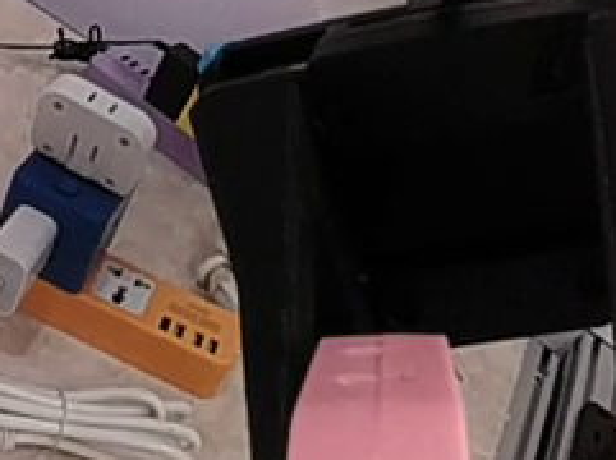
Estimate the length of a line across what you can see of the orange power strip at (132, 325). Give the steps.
Real size ~ 5.2 cm
Edges: (118, 356), (155, 280)
Apparent size = sqrt((155 - 118)**2 + (356 - 280)**2) = 85 px
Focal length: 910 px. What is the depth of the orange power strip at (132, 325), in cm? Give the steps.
Distance from the camera = focal length * real size / apparent size = 910 * 5.2 / 85 = 55.7 cm
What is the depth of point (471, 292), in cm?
16.7
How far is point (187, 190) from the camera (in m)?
0.685
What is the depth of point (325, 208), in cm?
15.7
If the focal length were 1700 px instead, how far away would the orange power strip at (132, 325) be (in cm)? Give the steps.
Distance from the camera = focal length * real size / apparent size = 1700 * 5.2 / 85 = 104.0 cm
